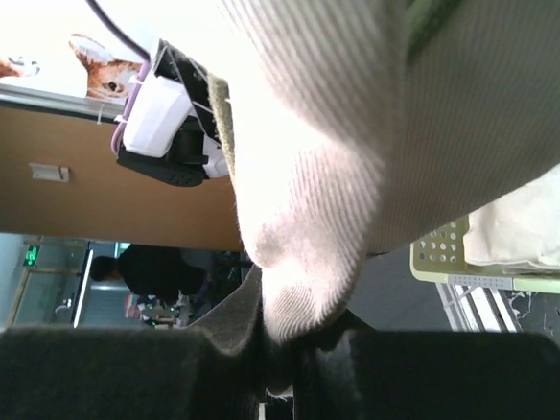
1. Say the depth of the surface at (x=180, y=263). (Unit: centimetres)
291.2cm
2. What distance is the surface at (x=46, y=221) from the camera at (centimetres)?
131.4cm
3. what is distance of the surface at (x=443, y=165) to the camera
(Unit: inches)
3.1in
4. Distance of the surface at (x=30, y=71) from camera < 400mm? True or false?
false
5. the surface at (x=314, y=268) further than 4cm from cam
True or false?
true
